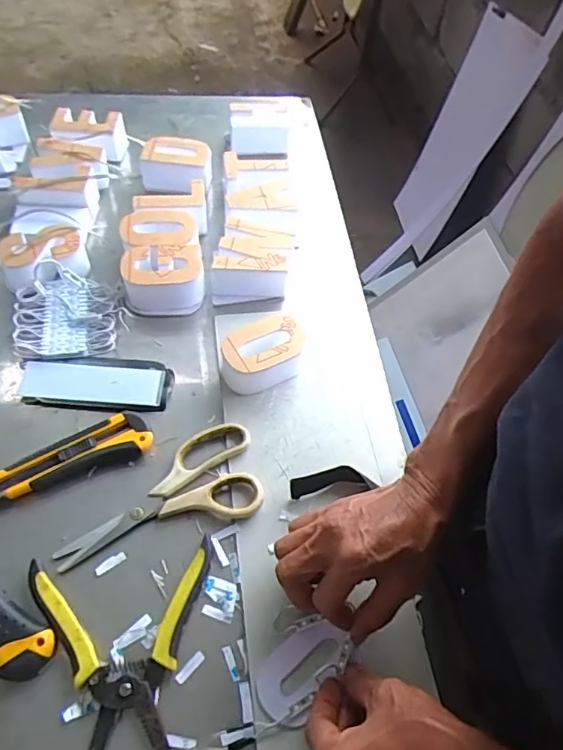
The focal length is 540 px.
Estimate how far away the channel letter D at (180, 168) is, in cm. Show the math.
Edge pixels: (139, 165), (211, 165)
Physical span ≈ 9.2 cm
Span in pixels = 211 - 139 = 72 px
Distance from the camera = focal length × physical span / span in pixels = 540 × 9.2 / 72 = 69.0 cm
